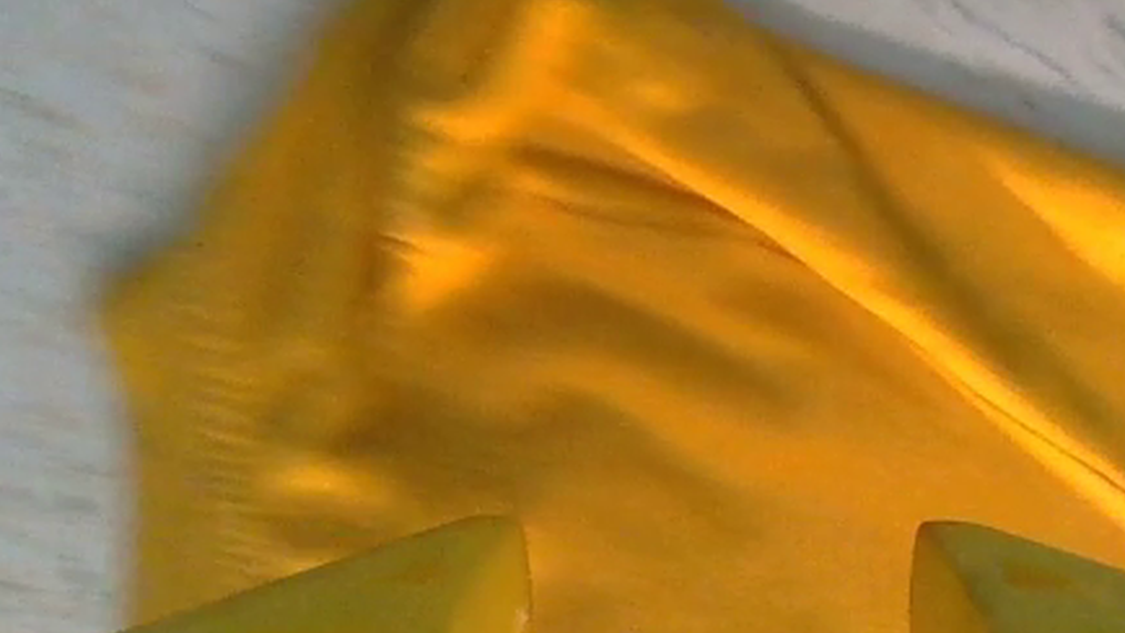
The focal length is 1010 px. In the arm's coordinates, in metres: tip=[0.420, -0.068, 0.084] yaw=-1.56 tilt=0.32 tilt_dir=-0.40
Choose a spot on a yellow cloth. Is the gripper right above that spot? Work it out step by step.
Yellow cloth: at (574, 255)
Where the gripper would land: (661, 346)
Gap right in the image ≈ -0.013 m
Gap up in the image ≈ 0.015 m
Image right, in the arm's axes = (cos(yaw), sin(yaw)) = (cos(-1.56), sin(-1.56)) = (0.011, -1.000)
Image up, in the arm's axes = (-sin(yaw), cos(yaw)) = (1.000, 0.011)
Move = gap right × image right + gap up × image up = -0.013 × (0.011, -1.000) + 0.015 × (1.000, 0.011) = (0.015, 0.013) m
Target = tip + move = (0.420, -0.068) + (0.015, 0.013) = (0.435, -0.055) m
Distance to move = √(0.015² + 0.013²) = 0.01985 m
Lined up (within 0.02 m)? 0.01985 < 0.02, so yes
